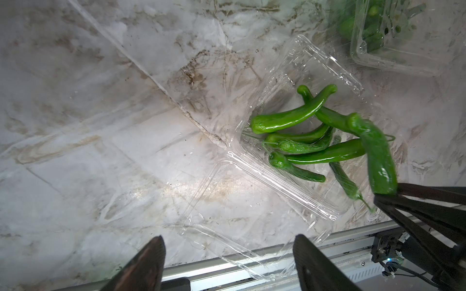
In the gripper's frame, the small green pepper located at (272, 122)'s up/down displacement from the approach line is 2.5 cm up.
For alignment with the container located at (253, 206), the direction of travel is right.
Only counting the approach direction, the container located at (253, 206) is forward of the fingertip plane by 13.0 cm.
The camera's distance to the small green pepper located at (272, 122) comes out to 20.3 cm.
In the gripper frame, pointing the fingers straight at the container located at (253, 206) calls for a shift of 3.6 cm right and 10.2 cm down.
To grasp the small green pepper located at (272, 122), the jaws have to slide right.
